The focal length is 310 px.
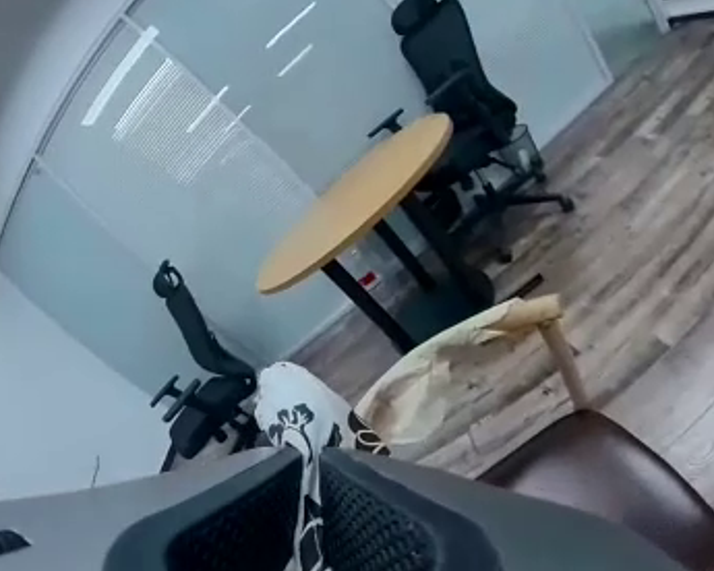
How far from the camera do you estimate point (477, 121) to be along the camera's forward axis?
4.474 feet

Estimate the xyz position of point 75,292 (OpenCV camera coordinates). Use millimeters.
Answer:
(-2184, 37, 1879)

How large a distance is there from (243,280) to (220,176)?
0.700 m

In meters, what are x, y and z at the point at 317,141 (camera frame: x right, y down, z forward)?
(-0.210, -0.829, 1.713)

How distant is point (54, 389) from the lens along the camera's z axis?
1.720m

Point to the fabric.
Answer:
(290, 396)

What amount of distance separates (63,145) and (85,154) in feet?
0.668

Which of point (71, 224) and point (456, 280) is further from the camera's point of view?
point (71, 224)

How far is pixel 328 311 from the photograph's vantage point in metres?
2.217

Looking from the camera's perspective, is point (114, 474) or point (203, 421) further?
point (114, 474)

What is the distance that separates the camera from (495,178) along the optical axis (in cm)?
177.5

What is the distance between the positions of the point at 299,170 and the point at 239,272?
2.560 feet

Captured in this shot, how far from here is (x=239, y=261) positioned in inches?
77.79

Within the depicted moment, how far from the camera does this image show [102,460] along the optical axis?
1.761m

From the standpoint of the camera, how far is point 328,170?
5.871ft

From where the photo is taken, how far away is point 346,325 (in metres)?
2.084

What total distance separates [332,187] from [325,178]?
15.6 centimetres

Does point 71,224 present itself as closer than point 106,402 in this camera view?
Yes
